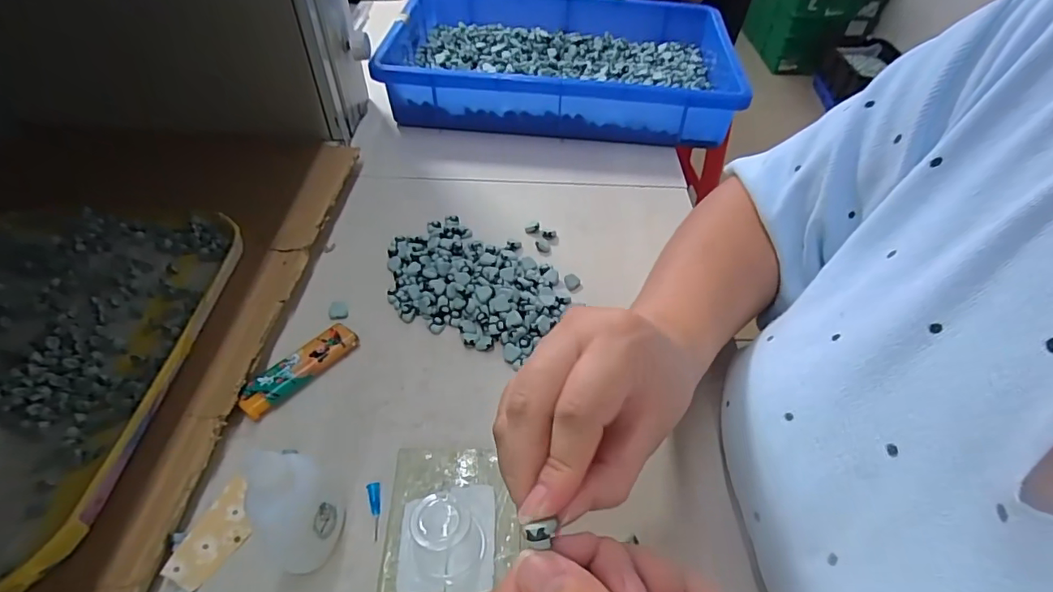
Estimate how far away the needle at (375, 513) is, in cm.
27.4
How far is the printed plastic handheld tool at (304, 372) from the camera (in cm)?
32.6
